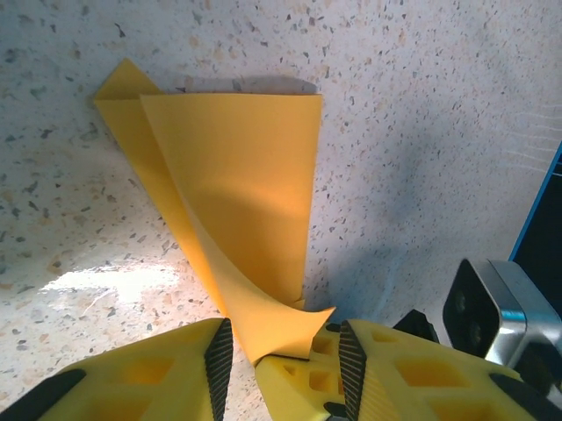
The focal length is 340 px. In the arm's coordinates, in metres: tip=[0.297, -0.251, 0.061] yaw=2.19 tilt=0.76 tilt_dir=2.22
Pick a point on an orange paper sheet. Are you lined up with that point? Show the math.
Orange paper sheet: pixel (223, 161)
Spot straight below the gripper: (194, 261)
Error right in the image ≈ 0.014 m
Error up in the image ≈ 0.035 m
Image right, in the arm's axes = (cos(yaw), sin(yaw)) = (cos(2.19), sin(2.19)) = (-0.580, 0.814)
Image up, in the arm's axes = (-sin(yaw), cos(yaw)) = (-0.814, -0.580)
Move = error right × image right + error up × image up = 0.014 × (-0.580, 0.814) + 0.035 × (-0.814, -0.580) = (-0.037, -0.009) m
Goal = tip + move = (0.297, -0.251) + (-0.037, -0.009) = (0.260, -0.260) m
Length of the move = √((-0.037)² + (-0.009)²) = 0.038 m
Lined up (within 0.02 m)? 0.038 ≥ 0.02, so no
